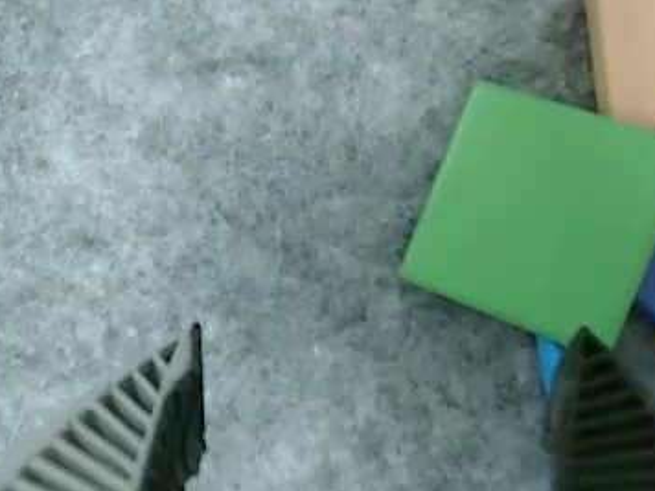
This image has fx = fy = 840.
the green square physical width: 3 centimeters.
